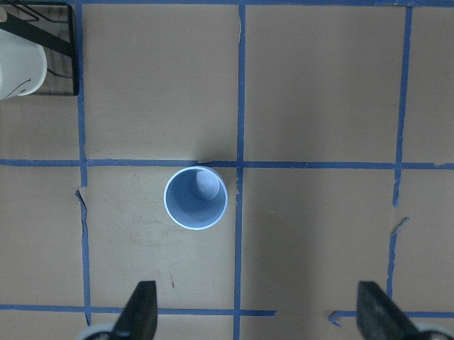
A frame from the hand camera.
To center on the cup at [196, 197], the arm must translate left.
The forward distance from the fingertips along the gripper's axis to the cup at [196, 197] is 348 mm.
